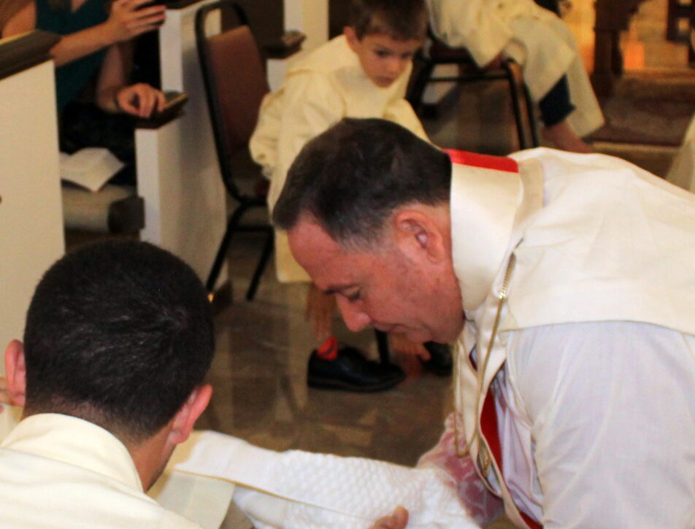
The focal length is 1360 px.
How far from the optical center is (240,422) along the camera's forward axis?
343cm

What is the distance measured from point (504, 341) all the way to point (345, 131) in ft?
0.98

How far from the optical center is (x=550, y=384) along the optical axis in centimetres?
149

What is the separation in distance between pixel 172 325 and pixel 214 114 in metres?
2.66

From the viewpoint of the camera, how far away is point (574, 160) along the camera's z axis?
1.67 metres

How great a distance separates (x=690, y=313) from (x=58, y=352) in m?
0.72

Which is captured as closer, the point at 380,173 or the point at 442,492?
the point at 380,173

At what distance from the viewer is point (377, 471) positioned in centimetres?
200

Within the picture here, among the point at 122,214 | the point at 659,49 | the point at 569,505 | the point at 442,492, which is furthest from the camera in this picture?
the point at 659,49

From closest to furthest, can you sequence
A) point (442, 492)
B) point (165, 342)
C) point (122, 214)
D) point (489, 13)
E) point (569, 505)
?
point (165, 342), point (569, 505), point (442, 492), point (122, 214), point (489, 13)

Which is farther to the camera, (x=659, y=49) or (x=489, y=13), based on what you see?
(x=659, y=49)

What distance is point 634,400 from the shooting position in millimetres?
1465

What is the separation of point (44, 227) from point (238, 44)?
1253 mm

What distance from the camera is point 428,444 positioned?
330cm

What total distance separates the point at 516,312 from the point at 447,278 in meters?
0.10

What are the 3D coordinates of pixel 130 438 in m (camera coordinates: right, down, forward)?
(-0.19, 0.15, 1.17)

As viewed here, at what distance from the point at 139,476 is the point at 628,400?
1.85 feet

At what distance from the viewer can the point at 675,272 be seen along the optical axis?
1.54 metres

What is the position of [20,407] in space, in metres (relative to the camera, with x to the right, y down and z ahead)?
(-0.52, 0.23, 2.14)

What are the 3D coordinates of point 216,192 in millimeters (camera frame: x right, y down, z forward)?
(-409, -224, 4254)

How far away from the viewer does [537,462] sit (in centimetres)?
156

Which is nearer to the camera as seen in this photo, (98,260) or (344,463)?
(98,260)

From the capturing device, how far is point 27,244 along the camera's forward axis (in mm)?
2900
